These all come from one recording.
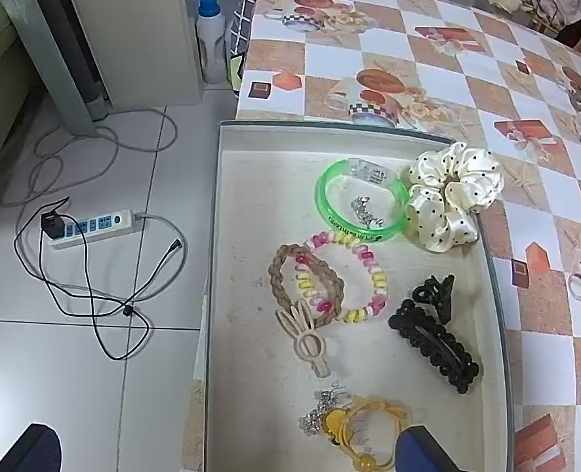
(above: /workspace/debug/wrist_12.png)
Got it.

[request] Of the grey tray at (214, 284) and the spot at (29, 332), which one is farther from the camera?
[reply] the spot at (29, 332)
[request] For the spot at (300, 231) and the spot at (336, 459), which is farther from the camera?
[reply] the spot at (300, 231)
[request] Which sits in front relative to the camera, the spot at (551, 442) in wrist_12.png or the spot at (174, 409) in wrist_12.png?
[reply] the spot at (551, 442) in wrist_12.png
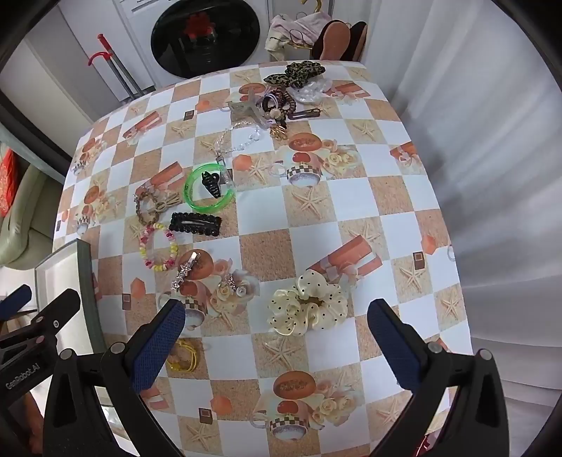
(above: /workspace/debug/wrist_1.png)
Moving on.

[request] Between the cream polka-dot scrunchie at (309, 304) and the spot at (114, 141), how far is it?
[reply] 20.0 inches
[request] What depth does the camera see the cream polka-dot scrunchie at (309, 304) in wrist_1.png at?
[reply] 9.1 inches
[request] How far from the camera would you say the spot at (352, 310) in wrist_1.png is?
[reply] 10.0 inches
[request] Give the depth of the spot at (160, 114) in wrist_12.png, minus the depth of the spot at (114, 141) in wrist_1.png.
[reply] 30.7 inches
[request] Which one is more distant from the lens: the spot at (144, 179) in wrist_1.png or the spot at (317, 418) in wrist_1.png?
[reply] the spot at (144, 179) in wrist_1.png
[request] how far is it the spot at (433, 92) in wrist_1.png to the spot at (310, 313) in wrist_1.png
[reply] 21.5 inches
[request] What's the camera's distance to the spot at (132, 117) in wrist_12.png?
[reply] 44.0 inches
